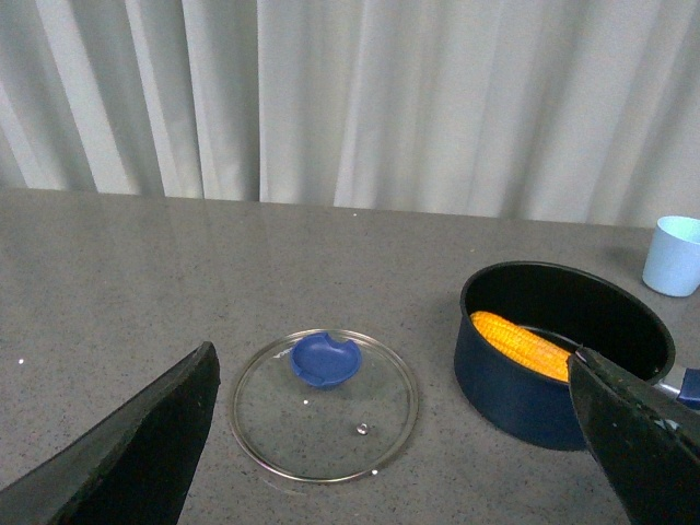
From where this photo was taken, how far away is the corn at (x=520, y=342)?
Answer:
Approximately 38.9 cm.
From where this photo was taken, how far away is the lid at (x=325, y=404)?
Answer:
Approximately 39.0 cm.
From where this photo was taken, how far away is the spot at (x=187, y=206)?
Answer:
Approximately 75.0 cm.
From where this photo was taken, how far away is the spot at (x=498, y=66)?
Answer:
Approximately 60.7 cm.
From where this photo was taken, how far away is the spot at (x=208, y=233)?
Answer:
Approximately 67.0 cm.
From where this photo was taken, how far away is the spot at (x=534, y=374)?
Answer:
Approximately 31.6 cm.
